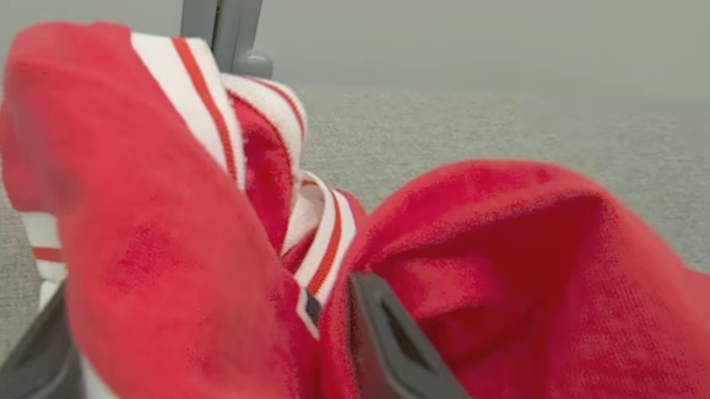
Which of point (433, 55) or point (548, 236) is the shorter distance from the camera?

point (548, 236)

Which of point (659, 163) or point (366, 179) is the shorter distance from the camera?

point (366, 179)

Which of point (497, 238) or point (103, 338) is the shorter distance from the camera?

point (103, 338)

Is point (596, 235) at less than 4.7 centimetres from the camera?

no

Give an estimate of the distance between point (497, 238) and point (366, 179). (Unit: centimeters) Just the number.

14.2

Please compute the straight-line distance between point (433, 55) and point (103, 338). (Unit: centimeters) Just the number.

64.6

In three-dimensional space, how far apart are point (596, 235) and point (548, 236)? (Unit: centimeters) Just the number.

0.7

